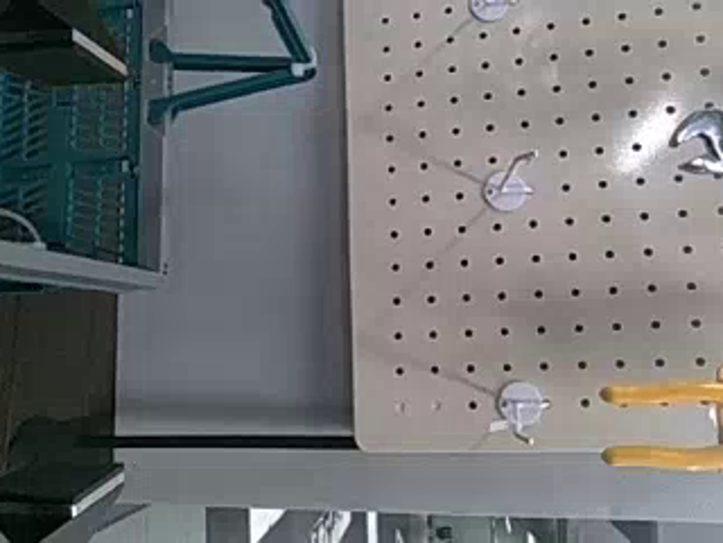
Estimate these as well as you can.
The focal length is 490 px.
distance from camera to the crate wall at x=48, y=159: 36.1 centimetres
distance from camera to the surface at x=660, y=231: 38.2 centimetres
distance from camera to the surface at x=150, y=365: 49.5 centimetres
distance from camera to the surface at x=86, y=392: 46.6 centimetres
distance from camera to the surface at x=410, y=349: 40.7 centimetres
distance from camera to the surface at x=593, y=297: 38.5 centimetres
